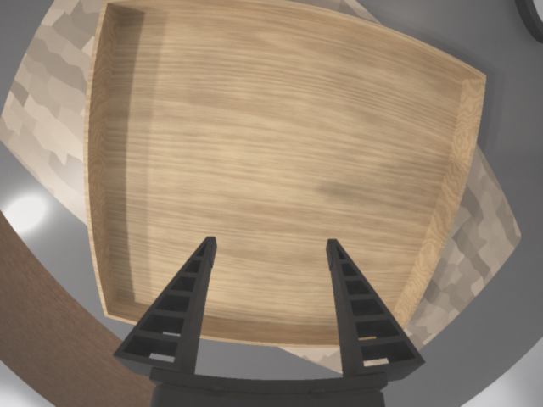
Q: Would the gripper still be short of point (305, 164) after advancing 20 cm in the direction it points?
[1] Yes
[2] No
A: 2
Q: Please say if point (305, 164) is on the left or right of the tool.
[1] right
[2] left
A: 1
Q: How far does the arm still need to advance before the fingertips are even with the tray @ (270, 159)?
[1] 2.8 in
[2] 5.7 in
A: 1
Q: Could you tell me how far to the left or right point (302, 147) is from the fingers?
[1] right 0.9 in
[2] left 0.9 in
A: 1
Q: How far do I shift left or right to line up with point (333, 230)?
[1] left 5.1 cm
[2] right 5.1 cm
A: 2
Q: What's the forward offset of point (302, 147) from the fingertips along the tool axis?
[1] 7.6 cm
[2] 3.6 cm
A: 1
